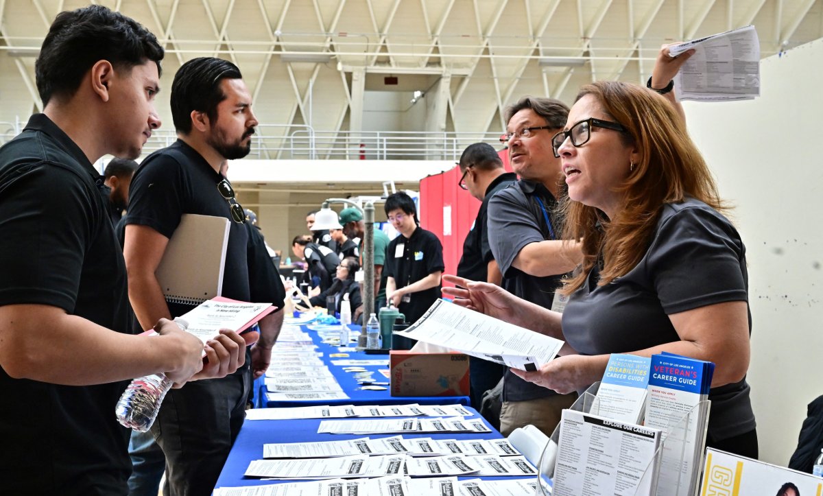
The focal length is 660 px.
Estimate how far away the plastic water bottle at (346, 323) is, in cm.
430.5
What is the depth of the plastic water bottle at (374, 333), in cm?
364.1
